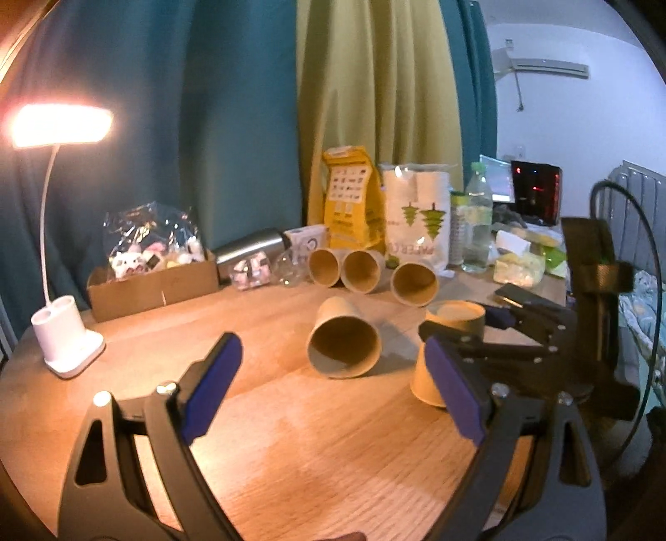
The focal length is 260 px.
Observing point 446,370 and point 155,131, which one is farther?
point 155,131

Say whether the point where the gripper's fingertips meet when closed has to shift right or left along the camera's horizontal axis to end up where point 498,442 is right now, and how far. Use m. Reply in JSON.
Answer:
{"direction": "right", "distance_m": 0.047}

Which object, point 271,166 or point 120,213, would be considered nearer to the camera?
point 120,213

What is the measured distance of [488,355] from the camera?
0.414 ft

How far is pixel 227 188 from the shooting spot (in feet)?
1.551

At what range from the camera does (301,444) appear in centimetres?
16.8

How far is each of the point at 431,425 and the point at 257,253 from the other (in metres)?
0.414

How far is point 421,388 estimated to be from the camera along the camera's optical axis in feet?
0.651

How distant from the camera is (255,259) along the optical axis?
44.8cm

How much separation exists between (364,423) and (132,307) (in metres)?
0.401

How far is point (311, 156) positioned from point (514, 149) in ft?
6.415

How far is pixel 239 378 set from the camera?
23.9cm

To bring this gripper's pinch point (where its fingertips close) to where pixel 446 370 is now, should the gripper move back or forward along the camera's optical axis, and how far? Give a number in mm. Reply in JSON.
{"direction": "back", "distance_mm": 41}

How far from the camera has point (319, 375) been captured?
25.0 centimetres

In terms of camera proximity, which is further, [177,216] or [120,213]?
[177,216]

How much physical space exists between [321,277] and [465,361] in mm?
394

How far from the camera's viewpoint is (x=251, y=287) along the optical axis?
0.459 meters

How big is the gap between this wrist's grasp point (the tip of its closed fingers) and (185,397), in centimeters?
8.0

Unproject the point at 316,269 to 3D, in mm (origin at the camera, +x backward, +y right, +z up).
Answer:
(-477, -25, 3)

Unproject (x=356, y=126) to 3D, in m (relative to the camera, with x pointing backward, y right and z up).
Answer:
(-0.629, 0.074, 0.406)

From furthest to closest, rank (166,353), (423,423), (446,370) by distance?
1. (166,353)
2. (423,423)
3. (446,370)

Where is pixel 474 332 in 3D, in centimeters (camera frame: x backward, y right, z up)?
(-17.4, 11.4, -4.8)

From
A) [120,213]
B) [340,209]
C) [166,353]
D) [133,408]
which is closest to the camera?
[133,408]

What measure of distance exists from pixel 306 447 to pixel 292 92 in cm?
66.8

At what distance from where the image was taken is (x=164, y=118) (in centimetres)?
37.0

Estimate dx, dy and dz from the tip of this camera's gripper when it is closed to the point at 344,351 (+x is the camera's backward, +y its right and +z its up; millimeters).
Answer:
(-148, 17, -55)

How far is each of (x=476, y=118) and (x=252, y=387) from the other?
144.6 cm
